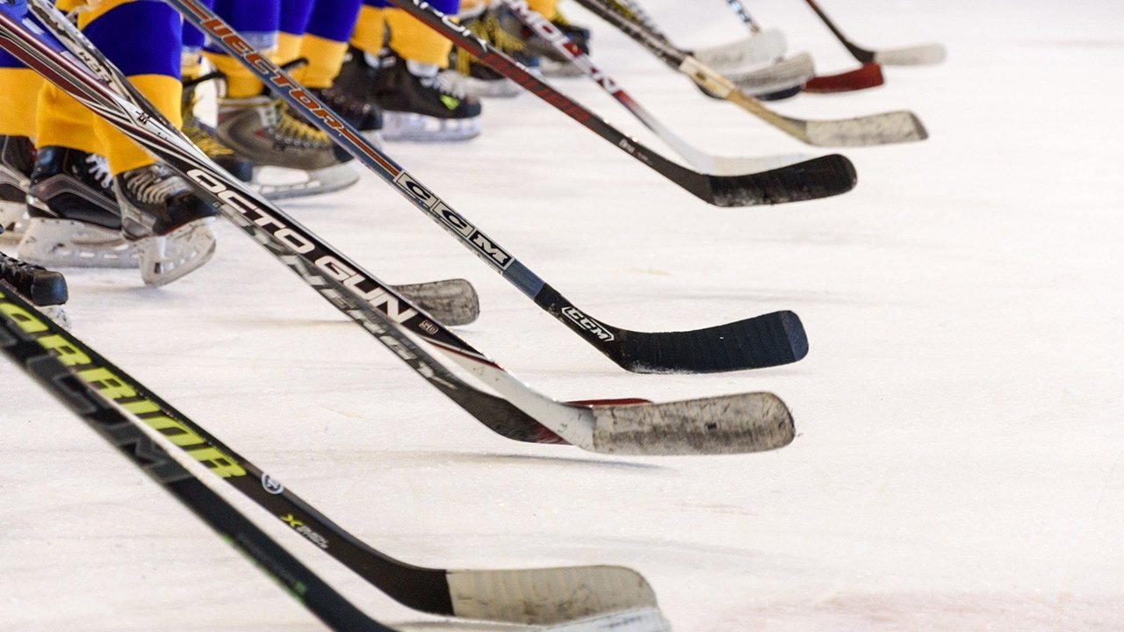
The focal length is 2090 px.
the hockey stick blade located at (693, 344) tip-to-tip length: 0.38 m
nearest pick (the black skate located at (164, 223), the skate boot located at (282, 147)): The black skate
the skate blade located at (75, 245) camera distance: 3.34 m
the black hockey stick blade located at (787, 183) distance from viewpoint: 3.36 m
